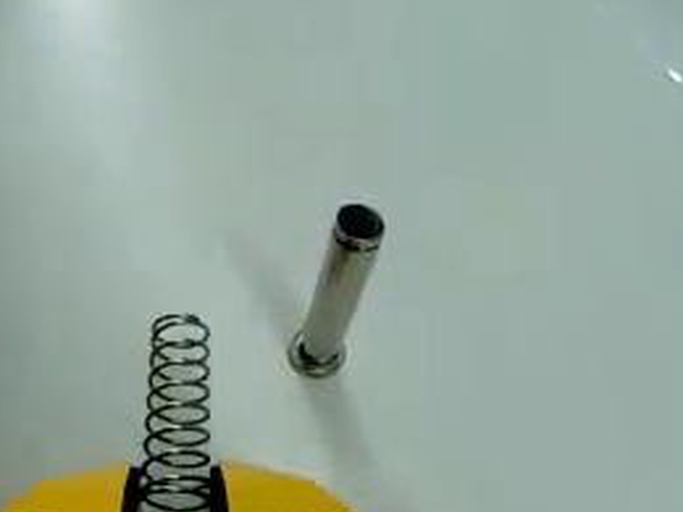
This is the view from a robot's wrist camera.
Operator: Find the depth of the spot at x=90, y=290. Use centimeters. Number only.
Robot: 16.1
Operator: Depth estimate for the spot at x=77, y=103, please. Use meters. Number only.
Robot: 0.216
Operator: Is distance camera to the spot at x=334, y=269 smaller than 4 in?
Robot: No
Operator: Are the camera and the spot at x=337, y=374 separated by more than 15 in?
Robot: No
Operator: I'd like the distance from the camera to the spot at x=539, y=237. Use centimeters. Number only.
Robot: 21.6
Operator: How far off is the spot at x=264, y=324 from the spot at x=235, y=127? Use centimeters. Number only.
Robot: 9.5
